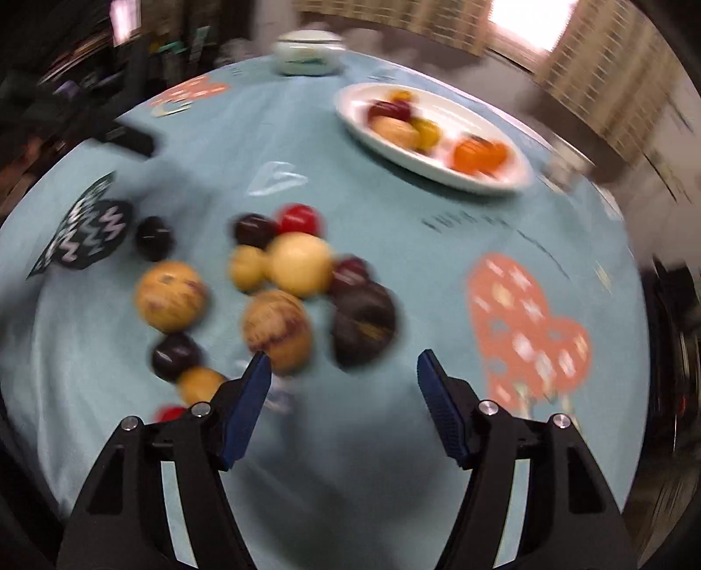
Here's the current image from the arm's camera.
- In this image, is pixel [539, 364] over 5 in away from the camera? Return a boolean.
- True
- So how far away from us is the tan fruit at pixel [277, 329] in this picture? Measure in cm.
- Approx. 12.8 cm
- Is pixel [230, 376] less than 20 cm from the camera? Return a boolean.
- True
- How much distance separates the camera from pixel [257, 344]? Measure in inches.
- Approx. 5.0 in
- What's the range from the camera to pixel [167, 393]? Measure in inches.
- Approx. 4.9 in
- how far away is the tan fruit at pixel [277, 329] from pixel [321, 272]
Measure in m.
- Approx. 0.044 m
